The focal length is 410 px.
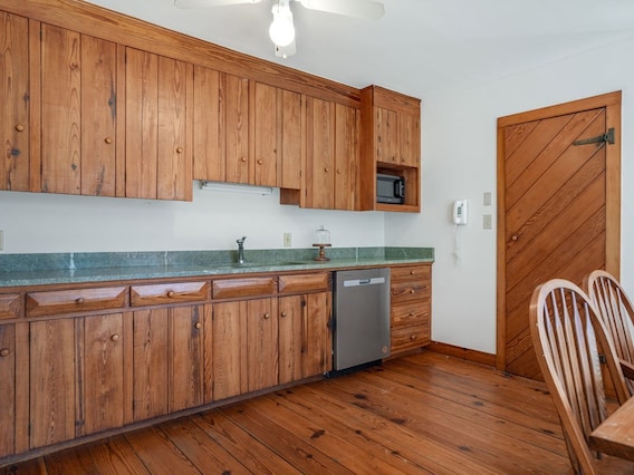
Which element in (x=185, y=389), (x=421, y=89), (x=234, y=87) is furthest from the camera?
(x=421, y=89)

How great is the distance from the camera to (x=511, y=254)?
3305 mm

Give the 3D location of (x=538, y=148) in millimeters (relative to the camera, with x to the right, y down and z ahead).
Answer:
(1740, -697, 3125)

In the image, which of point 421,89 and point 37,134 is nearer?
point 37,134

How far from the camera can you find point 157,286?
2.38m

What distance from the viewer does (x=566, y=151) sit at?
9.73 ft

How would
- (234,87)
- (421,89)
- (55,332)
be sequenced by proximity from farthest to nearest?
(421,89)
(234,87)
(55,332)

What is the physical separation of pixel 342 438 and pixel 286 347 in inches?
32.1

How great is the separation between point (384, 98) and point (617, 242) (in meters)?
2.19

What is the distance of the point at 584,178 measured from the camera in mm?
2872

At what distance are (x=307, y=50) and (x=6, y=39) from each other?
175 cm

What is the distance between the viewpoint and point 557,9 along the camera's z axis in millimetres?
2365

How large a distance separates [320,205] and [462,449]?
208cm

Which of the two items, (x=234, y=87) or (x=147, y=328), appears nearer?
(x=147, y=328)

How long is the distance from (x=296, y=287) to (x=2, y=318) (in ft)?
5.41

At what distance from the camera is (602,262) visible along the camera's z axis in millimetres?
2795

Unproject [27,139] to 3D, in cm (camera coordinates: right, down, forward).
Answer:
(-155, -52, 223)

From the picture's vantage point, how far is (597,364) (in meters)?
1.20

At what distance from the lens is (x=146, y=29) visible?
8.45ft

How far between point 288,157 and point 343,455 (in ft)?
7.07

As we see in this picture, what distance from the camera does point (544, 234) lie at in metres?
3.10

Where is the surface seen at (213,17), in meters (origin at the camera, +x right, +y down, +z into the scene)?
(-0.62, -1.34, 2.48)
